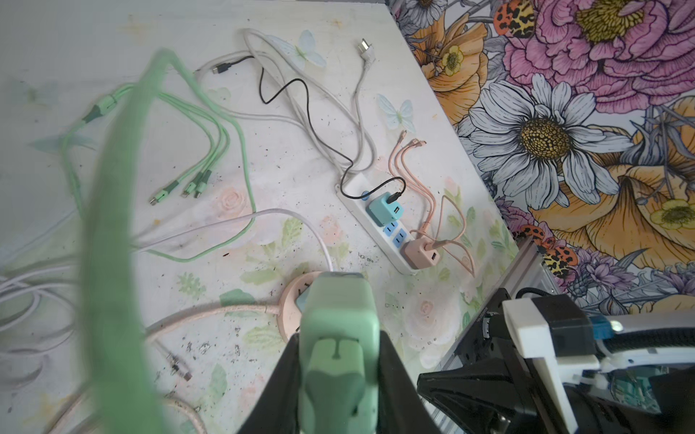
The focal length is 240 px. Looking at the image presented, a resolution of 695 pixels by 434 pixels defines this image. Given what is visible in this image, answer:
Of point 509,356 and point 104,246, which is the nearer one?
point 509,356

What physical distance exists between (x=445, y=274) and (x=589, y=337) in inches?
12.69

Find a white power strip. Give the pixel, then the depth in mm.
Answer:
[382, 235], 406 mm

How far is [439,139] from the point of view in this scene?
1.950 feet

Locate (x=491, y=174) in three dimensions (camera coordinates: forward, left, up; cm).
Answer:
(68.3, -42.7, 8.9)

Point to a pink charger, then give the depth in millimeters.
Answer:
[419,250], 375 millimeters

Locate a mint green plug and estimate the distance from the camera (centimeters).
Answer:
(338, 312), 7.5 centimeters

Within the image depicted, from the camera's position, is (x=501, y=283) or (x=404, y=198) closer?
(x=404, y=198)

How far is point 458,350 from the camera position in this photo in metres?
0.45

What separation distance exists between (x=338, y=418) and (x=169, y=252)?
1.015 feet

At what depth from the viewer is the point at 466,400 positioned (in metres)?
0.21

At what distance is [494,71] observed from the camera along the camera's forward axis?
588mm

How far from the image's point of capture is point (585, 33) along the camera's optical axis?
460 mm

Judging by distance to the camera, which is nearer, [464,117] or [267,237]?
[267,237]

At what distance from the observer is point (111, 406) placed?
23.8 cm

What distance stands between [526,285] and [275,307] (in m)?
0.61

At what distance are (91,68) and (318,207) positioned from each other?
337 mm

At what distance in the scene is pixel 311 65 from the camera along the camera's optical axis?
18.70 inches

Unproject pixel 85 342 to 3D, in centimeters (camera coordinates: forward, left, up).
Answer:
(24.2, 25.2, -12.4)

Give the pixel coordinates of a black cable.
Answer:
(308, 101)

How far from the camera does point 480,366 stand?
22.8 cm
